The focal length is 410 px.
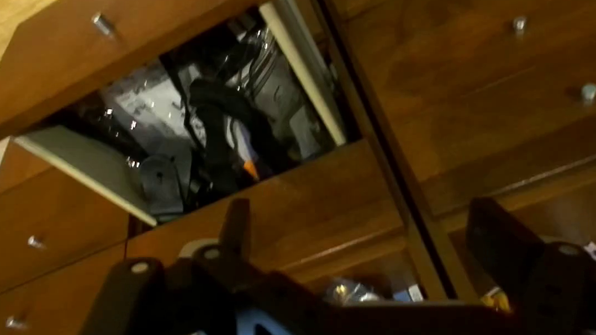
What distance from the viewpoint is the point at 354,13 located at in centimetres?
60.0

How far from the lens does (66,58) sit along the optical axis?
37.9 cm

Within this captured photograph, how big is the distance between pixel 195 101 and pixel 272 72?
0.090 m

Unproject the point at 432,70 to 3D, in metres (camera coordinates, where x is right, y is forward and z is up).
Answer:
(0.158, 0.483, 0.114)

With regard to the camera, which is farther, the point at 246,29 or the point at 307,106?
the point at 307,106

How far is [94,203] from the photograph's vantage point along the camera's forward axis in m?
0.609

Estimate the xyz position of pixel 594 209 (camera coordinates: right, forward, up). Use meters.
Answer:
(0.278, 0.394, -0.040)

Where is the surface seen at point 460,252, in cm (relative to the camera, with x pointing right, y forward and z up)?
(15.3, 38.9, -8.0)

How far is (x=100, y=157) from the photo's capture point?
49.7cm

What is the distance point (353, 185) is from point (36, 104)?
0.314 meters

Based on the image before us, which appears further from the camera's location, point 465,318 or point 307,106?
point 307,106

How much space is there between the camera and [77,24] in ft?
1.357

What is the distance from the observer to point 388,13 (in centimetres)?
56.9

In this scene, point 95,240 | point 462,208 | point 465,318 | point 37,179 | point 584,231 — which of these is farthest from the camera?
point 37,179

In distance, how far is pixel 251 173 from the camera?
0.509 meters

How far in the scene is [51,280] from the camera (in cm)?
55.6

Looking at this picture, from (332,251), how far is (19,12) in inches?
51.24

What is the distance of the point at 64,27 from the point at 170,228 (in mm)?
261

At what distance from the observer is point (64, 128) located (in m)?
0.457

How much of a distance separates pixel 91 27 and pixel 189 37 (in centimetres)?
14.0

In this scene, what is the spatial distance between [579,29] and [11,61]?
0.610 meters

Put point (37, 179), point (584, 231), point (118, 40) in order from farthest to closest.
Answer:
point (37, 179) > point (584, 231) > point (118, 40)

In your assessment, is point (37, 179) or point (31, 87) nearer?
point (31, 87)
